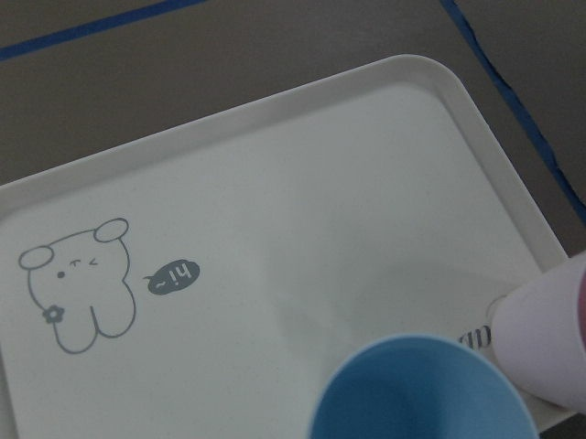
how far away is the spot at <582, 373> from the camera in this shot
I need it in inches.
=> about 5.9 in
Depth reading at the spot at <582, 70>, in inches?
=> about 11.4 in
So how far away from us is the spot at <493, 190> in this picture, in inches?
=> about 10.1 in
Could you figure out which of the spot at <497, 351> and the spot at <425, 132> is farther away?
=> the spot at <425, 132>
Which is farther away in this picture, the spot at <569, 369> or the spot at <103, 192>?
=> the spot at <103, 192>
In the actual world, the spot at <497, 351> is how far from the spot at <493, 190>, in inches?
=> about 3.7 in
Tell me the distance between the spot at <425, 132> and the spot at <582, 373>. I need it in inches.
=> about 6.4 in
